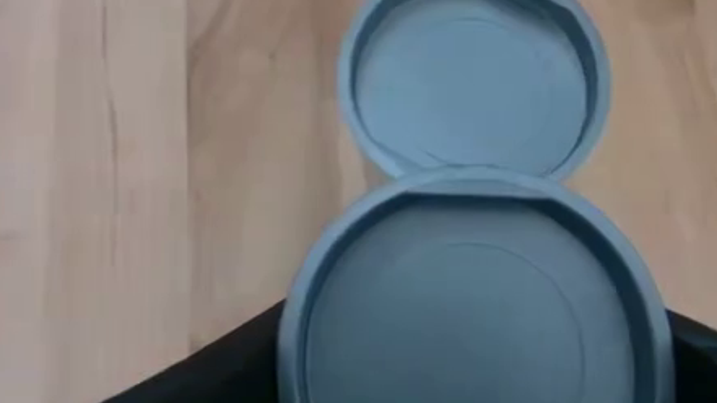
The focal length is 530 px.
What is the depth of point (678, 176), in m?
0.177
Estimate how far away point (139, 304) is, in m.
0.166
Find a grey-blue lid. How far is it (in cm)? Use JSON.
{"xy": [473, 64], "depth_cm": 12.9}
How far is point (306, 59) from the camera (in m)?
0.185
